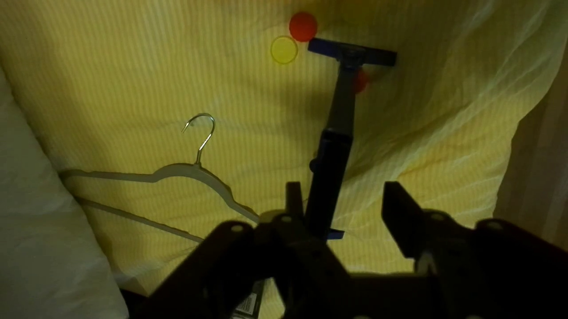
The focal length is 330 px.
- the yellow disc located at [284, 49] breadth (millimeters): 33
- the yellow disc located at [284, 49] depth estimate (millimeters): 380
